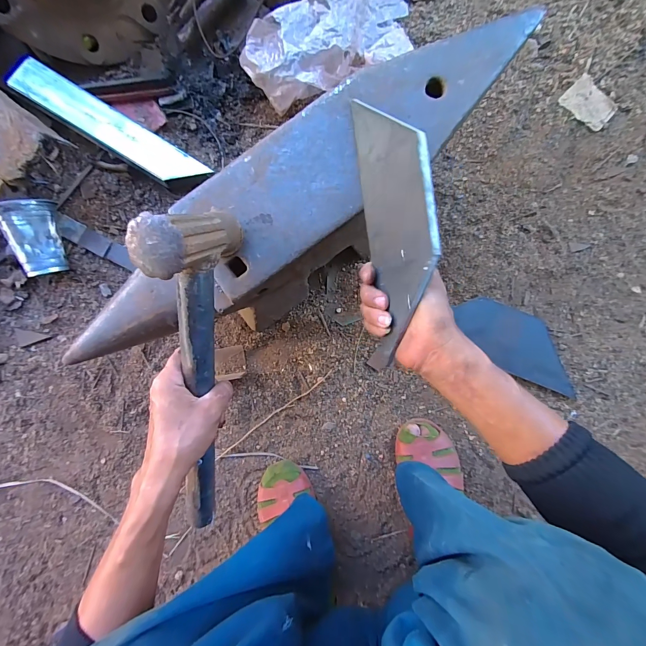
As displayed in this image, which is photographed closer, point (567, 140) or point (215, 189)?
point (215, 189)

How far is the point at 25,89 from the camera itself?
481mm

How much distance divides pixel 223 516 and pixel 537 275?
673 mm

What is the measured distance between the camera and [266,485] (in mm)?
530

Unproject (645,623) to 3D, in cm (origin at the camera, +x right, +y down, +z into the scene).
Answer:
(12.7, 11.9, 13.2)

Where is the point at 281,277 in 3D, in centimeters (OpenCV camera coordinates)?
(-5.2, -5.6, 38.5)

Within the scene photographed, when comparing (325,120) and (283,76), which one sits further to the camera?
(283,76)

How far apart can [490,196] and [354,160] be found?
0.30m

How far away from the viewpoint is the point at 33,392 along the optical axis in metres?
0.55

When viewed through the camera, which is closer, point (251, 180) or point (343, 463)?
point (251, 180)

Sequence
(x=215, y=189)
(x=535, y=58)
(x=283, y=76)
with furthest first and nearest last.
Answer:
1. (x=535, y=58)
2. (x=283, y=76)
3. (x=215, y=189)

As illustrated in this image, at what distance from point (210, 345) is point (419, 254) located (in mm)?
218

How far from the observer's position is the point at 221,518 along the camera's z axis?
558mm

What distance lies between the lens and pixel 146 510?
28.7 cm

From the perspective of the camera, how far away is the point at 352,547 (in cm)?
55.4

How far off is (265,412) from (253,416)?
0.070 feet

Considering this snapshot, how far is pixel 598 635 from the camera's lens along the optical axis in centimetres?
12.9

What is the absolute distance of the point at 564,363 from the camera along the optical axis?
1.734ft

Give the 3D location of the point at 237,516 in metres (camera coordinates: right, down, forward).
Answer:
(-0.150, 0.338, 0.558)

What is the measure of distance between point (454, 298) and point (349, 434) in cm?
28.8

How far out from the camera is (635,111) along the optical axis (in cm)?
52.3

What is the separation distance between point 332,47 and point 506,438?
56.7cm

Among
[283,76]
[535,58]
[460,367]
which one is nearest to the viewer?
[460,367]
